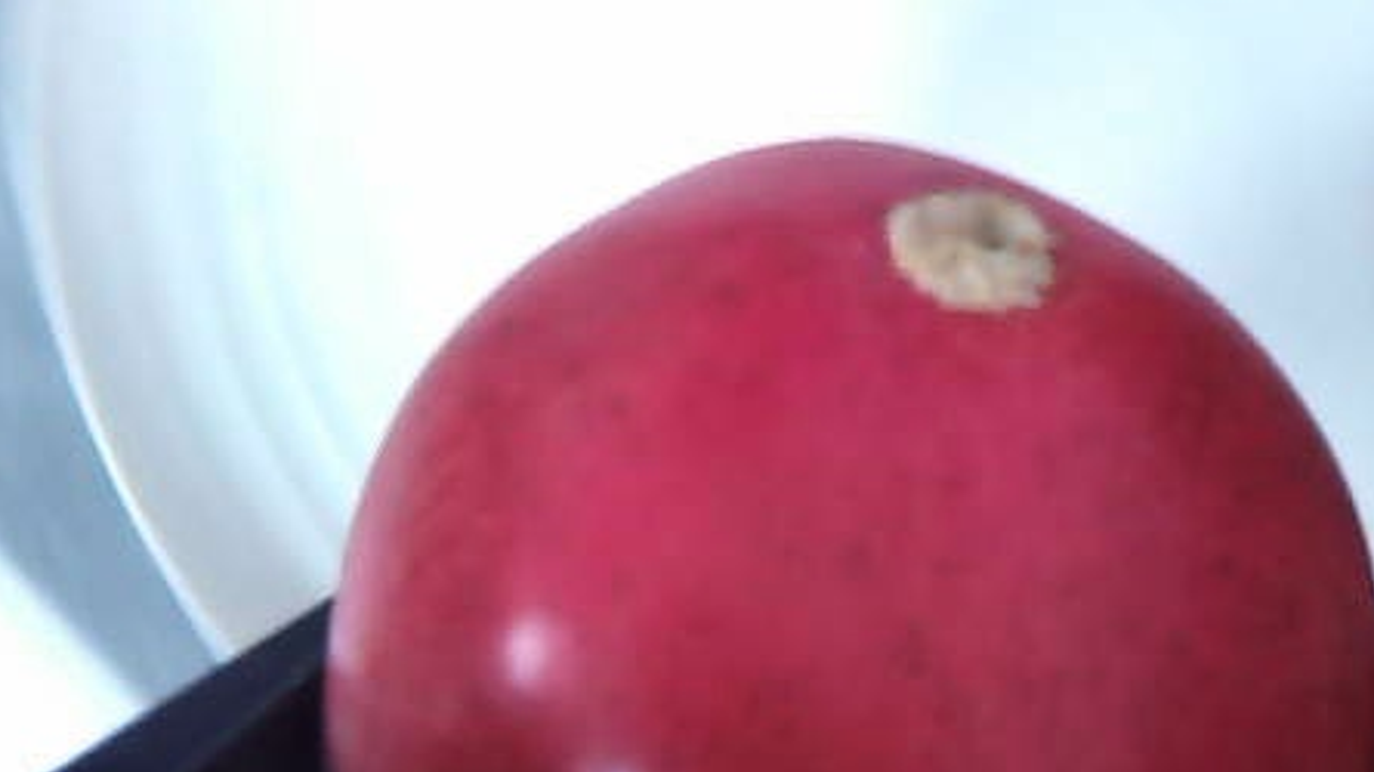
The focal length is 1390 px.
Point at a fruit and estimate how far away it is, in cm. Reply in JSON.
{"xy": [859, 625], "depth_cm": 7.4}
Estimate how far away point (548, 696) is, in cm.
7.5
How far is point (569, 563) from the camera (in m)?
0.077
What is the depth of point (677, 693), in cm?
7.3
